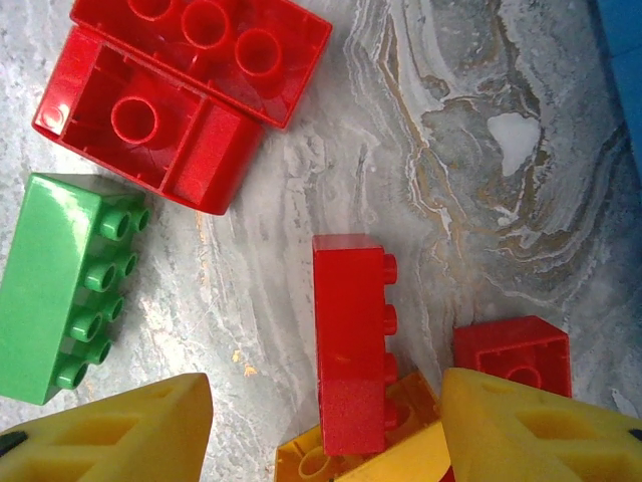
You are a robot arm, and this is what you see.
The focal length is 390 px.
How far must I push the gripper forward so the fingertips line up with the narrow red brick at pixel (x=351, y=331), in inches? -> About 0.9 in.
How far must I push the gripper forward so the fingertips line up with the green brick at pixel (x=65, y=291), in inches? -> About 0.8 in.
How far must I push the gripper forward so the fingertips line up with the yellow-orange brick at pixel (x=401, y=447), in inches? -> About 0.5 in.
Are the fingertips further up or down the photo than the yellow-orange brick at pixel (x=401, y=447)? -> Up.
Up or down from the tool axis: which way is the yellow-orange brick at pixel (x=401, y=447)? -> Down.
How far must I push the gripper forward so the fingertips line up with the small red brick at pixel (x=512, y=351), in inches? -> About 1.2 in.
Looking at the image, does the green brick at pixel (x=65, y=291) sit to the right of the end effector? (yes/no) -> No.
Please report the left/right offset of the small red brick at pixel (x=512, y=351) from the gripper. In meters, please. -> Right 0.062 m.
